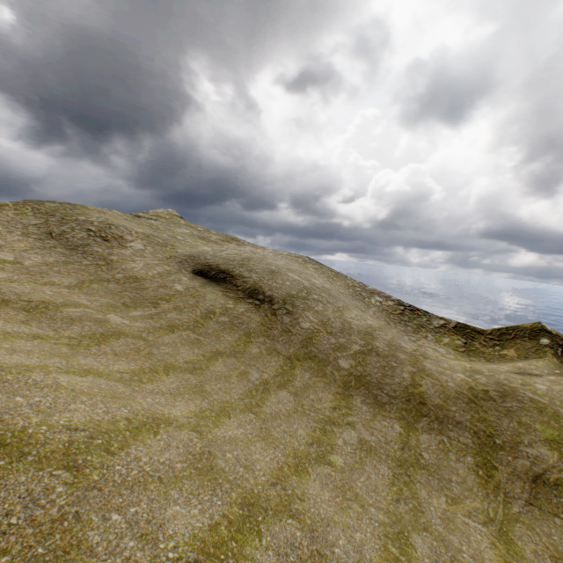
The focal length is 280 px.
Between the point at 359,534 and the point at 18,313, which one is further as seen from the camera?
the point at 18,313

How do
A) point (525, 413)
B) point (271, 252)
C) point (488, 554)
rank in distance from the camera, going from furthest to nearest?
point (271, 252) > point (525, 413) > point (488, 554)

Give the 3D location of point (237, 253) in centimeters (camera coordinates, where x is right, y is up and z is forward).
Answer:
(-413, 263, 2667)

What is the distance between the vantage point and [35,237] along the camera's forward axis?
20562mm

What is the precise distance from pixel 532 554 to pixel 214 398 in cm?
1110

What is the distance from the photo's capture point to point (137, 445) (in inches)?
239

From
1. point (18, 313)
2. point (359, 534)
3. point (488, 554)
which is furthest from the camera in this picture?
point (18, 313)

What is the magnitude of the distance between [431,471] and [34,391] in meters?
13.0

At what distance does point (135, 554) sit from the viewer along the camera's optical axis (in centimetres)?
414

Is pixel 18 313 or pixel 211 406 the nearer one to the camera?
pixel 211 406

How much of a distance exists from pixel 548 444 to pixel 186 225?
50439 millimetres

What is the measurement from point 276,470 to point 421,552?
4.16 meters

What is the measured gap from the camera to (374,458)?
1059cm

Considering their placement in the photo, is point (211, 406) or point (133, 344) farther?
point (133, 344)

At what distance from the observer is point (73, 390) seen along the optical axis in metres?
6.75

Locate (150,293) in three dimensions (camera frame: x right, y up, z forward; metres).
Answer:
(-8.40, -0.76, 18.09)

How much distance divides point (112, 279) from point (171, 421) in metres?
14.0

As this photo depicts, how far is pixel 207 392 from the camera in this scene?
1074cm

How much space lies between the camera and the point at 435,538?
7.95 metres

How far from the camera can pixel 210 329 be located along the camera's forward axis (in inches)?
646

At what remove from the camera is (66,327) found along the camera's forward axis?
37.4 feet

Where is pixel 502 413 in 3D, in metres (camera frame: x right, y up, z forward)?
(10.98, -6.53, 13.97)

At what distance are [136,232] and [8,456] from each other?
26.3 metres
